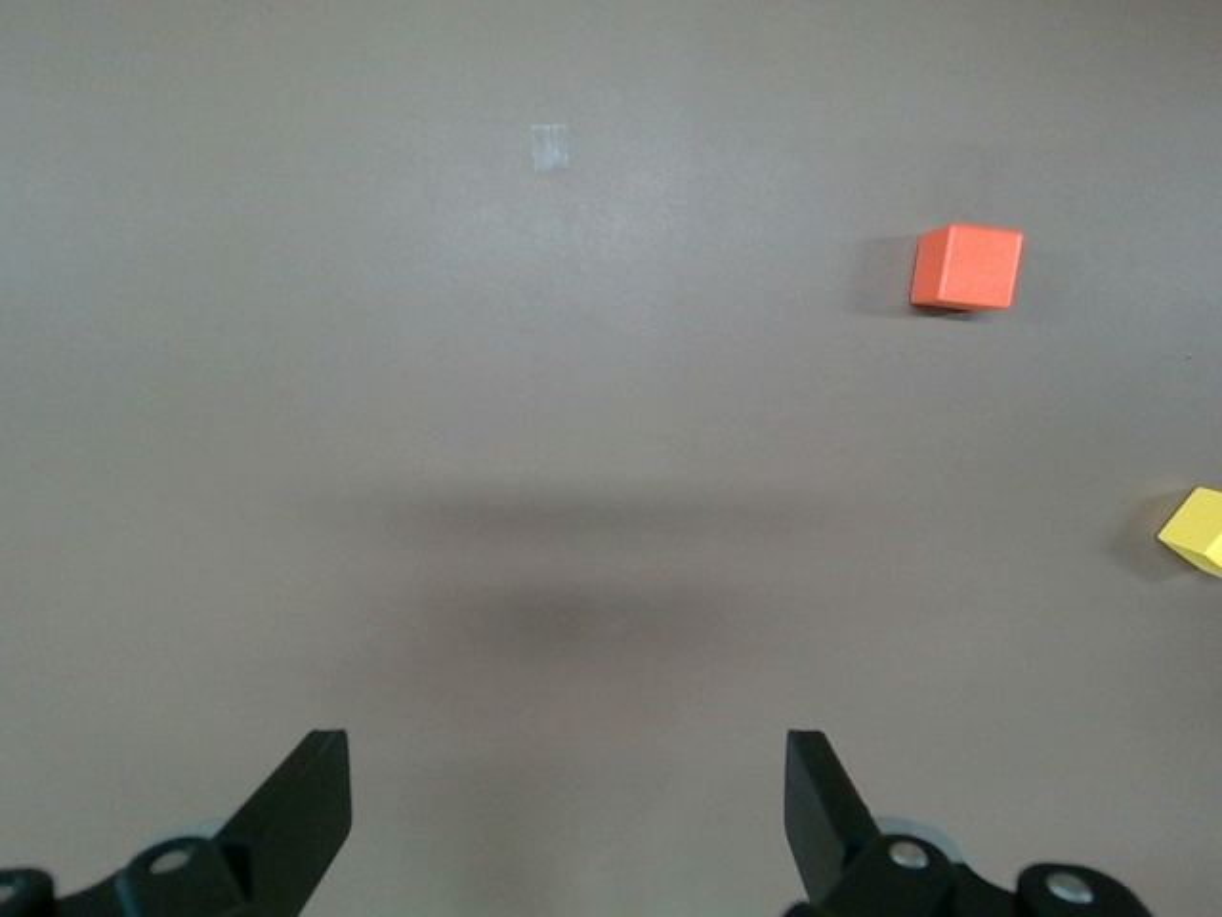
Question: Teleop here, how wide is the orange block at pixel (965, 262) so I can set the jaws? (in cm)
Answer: 6.3 centimeters

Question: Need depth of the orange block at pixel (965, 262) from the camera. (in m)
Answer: 0.479 meters

